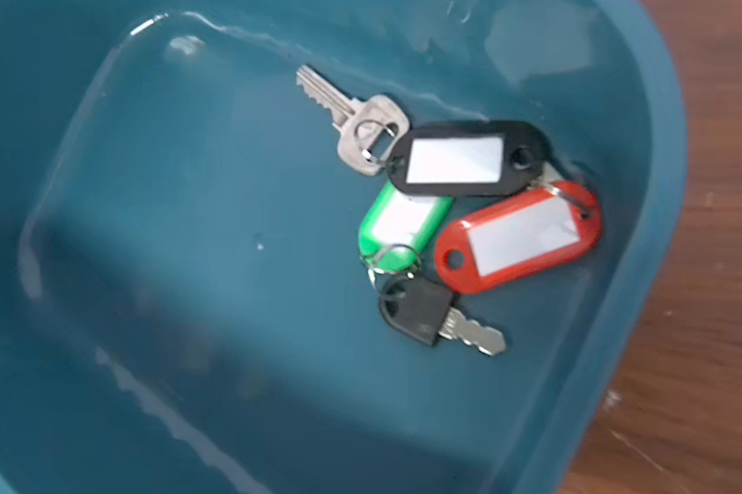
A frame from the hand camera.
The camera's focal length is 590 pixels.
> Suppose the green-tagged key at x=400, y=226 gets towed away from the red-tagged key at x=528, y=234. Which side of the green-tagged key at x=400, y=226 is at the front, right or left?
left
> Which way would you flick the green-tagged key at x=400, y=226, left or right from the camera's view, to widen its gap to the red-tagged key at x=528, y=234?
left
